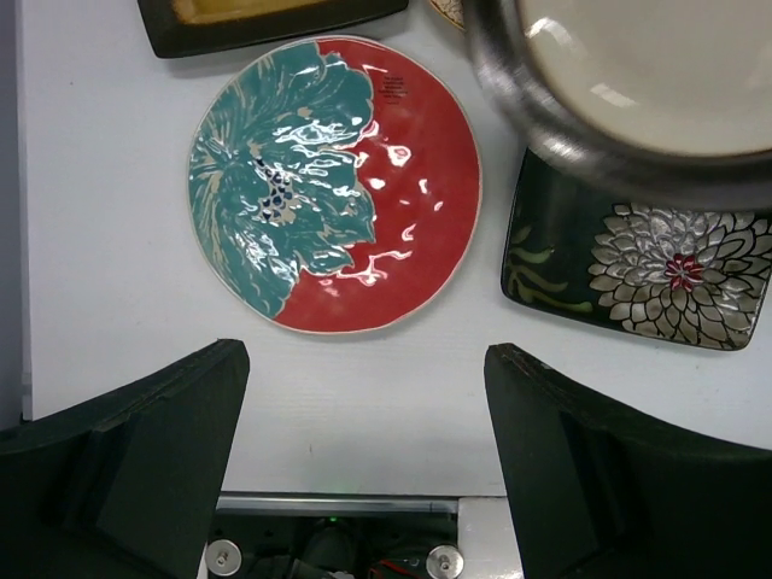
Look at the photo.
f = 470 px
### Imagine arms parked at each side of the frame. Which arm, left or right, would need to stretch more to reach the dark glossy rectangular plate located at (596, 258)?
left

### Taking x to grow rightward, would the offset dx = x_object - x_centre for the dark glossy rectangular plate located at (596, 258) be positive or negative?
positive

